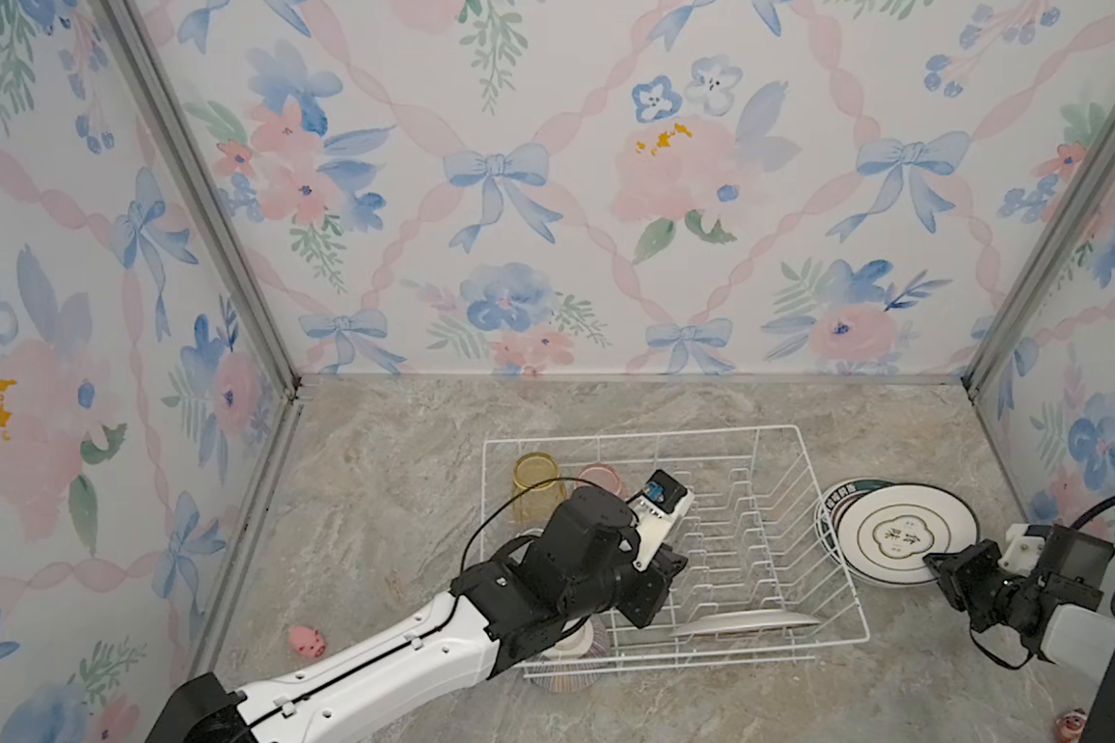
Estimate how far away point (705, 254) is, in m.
1.08
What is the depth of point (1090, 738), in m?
0.50
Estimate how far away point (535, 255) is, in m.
1.08
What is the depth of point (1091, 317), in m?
0.99
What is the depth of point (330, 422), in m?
1.18
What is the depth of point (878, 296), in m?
1.15
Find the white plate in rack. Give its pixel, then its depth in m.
(755, 619), 0.818 m
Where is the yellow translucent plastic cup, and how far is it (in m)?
(534, 469), 0.988 m
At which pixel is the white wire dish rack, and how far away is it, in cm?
(769, 568), 98.0 cm
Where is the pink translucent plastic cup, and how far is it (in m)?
(599, 474), 0.968 m
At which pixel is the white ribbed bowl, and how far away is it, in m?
(578, 644), 0.853 m
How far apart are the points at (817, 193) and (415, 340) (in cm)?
66.9
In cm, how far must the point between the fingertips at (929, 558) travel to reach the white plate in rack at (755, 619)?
29.4
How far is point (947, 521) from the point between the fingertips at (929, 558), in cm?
6.5
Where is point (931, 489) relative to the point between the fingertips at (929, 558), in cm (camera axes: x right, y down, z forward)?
2.8, -8.8, 5.3
